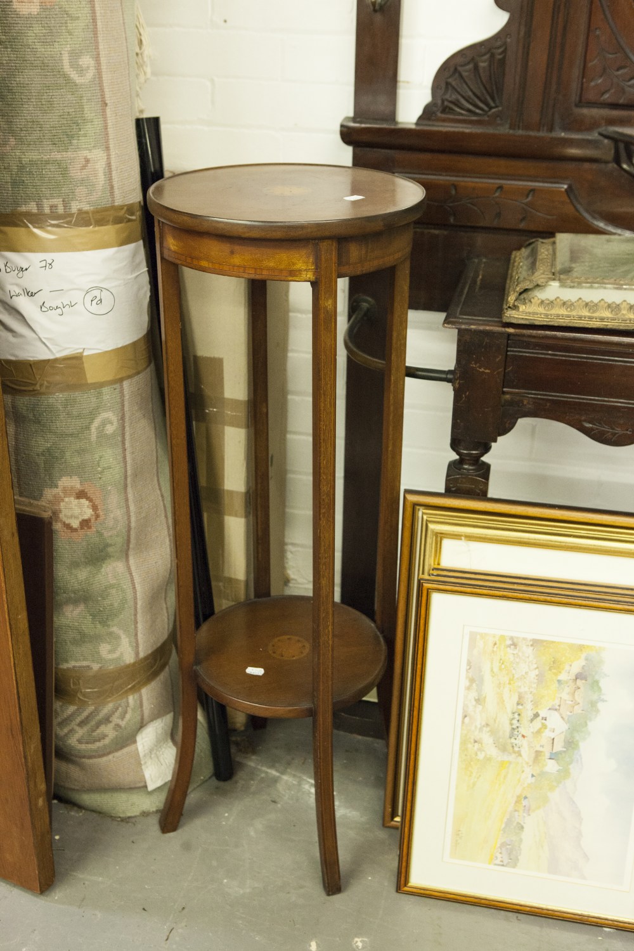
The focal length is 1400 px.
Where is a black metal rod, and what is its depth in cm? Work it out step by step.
Position in the image: (198, 525)
Edge pixels: (146, 121), (226, 777)
Apparent span = √((226 - 146)² + (777 - 121)²) = 661 px
Real span ≈ 98.0 cm
Distance from the camera = focal length · real span / apparent span = 1400 · 98.0 / 661 = 207.6 cm
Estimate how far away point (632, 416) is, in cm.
174.2
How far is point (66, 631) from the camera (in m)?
1.98
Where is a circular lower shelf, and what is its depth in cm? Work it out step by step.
Position in the image: (284, 656)
Edge pixels: (197, 658), (385, 654)
Apparent span = √((385 - 197)² + (658 - 654)²) = 188 px
Real span ≈ 27.0 cm
Distance from the camera = focal length · real span / apparent span = 1400 · 27.0 / 188 = 201.1 cm
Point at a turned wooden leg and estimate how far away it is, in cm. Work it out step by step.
Position in the image: (322, 559)
Edge pixels: (322, 241), (327, 892)
Apparent span = √((327 - 322)² + (892 - 241)²) = 651 px
Real span ≈ 82.7 cm
Distance from the camera = focal length · real span / apparent span = 1400 · 82.7 / 651 = 177.8 cm
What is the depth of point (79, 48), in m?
1.76
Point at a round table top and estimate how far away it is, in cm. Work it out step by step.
Position in the image: (286, 200)
Edge pixels: (148, 200), (423, 201)
Apparent span = √((423 - 148)² + (201 - 200)²) = 275 px
Real span ≈ 33.5 cm
Distance from the camera = focal length · real span / apparent span = 1400 · 33.5 / 275 = 170.5 cm
